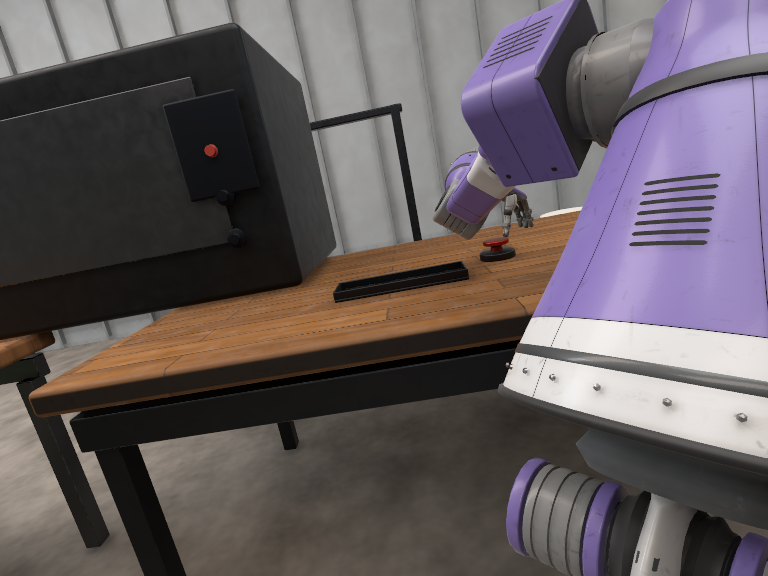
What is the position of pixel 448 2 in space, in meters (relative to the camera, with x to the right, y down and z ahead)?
(0.593, -2.624, 3.971)

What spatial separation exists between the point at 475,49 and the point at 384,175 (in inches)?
56.24

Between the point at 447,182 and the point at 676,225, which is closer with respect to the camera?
the point at 676,225

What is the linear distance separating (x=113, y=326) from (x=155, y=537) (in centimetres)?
465.4

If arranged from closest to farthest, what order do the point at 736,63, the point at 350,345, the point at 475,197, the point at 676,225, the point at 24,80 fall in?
1. the point at 676,225
2. the point at 736,63
3. the point at 475,197
4. the point at 350,345
5. the point at 24,80

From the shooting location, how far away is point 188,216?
1.323 meters

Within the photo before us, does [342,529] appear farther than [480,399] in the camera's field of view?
No

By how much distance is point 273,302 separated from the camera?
1237 mm

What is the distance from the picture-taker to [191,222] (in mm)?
1327

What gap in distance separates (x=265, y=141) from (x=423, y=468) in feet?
4.384

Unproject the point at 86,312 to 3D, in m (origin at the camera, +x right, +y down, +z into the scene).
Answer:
(-0.985, 0.081, 1.431)

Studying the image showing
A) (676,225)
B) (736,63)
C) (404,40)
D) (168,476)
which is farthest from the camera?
(404,40)

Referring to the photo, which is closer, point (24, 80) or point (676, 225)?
point (676, 225)

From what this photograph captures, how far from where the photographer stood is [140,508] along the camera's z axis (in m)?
0.982

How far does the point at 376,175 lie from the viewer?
4.376m

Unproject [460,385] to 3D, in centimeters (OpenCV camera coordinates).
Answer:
(14.9, 19.0, 84.0)

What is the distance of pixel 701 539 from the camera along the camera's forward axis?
32.2 centimetres

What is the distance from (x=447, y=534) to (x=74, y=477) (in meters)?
1.357

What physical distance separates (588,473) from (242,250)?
4.622 feet

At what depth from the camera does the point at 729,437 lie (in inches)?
9.34

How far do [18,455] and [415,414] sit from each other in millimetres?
2364

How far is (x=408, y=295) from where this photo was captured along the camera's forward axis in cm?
102.7

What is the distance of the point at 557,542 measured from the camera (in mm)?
381
